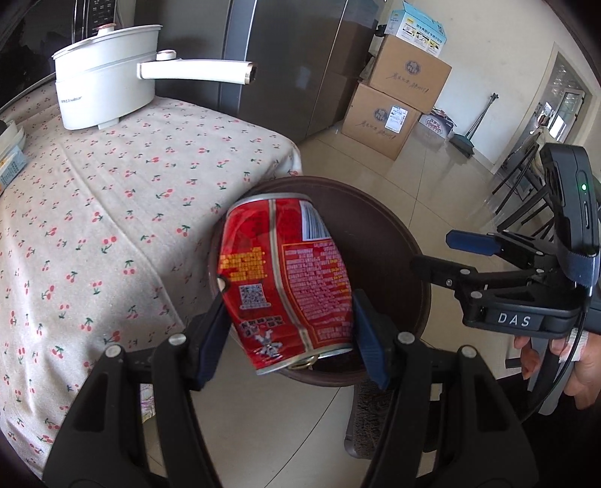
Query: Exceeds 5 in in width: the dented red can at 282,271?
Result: Nope
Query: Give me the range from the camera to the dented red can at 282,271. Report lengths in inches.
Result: 4.0 in
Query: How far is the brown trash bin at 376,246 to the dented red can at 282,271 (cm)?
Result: 26.8 cm
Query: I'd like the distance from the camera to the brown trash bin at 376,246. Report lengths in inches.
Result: 13.1 in
